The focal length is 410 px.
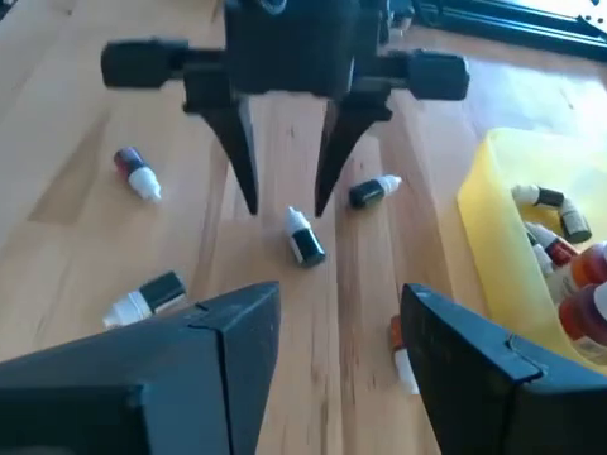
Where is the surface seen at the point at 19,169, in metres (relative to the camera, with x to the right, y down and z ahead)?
(-0.205, -0.042, 0.295)

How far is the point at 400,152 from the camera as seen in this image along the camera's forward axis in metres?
0.378

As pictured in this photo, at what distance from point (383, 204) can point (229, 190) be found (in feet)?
0.413

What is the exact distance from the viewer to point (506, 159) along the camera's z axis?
33.5 centimetres

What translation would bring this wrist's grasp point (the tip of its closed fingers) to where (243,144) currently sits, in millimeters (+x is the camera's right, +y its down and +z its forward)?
(-45, -65, 117)

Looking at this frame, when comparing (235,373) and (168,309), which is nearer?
(235,373)

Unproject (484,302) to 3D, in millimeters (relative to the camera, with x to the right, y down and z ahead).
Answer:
(136, 56, 303)

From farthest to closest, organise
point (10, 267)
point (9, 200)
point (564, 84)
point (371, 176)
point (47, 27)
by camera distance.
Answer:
1. point (564, 84)
2. point (47, 27)
3. point (371, 176)
4. point (9, 200)
5. point (10, 267)

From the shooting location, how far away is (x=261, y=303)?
0.089 meters

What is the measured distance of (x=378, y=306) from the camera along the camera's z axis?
28.5cm

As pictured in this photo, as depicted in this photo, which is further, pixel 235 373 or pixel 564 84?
pixel 564 84

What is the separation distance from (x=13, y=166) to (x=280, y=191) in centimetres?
19.5

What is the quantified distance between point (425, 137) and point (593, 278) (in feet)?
0.666

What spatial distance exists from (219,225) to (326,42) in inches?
7.07

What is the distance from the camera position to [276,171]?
338mm

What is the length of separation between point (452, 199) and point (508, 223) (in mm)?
80

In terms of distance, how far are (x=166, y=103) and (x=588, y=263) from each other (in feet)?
1.121

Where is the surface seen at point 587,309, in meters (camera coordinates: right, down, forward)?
(0.158, 0.045, 0.224)

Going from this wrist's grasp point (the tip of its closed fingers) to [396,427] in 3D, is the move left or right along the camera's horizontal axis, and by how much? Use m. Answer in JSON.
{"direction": "right", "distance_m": 0.044}

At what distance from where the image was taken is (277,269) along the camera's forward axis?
28.7cm

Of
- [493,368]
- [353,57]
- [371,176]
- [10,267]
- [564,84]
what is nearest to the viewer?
[493,368]

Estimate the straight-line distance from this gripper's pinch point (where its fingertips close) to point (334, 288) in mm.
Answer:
180

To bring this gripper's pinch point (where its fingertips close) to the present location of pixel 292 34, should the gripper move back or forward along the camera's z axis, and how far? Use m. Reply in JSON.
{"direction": "forward", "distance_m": 0.037}

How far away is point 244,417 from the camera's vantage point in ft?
0.235

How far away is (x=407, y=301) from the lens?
0.100 meters

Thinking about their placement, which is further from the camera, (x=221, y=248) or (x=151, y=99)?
(x=151, y=99)

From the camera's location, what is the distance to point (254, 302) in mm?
87
